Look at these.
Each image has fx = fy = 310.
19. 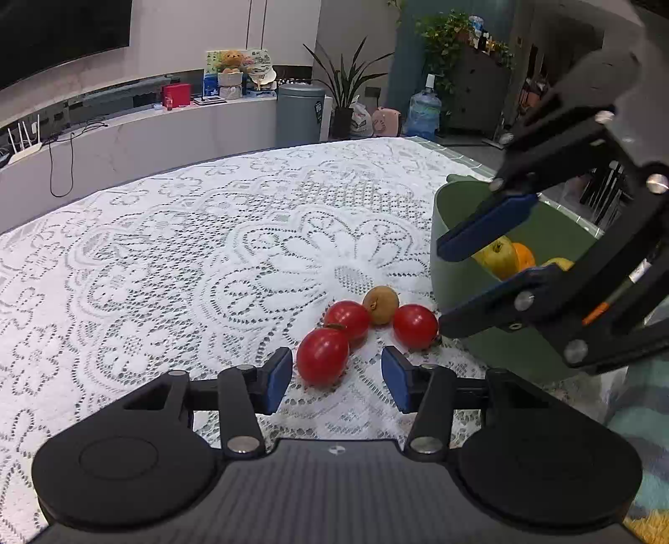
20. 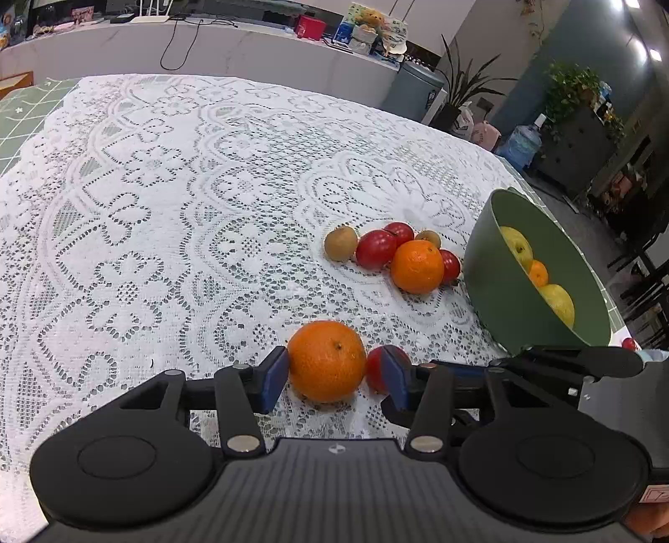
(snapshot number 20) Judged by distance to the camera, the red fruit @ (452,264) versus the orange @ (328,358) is farther.
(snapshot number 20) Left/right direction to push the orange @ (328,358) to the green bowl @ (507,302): right.
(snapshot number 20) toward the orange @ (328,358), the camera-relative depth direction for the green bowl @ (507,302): closer
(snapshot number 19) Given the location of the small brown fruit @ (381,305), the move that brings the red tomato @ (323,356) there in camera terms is 3.7 cm right, 2.5 cm up and 4.2 cm forward.
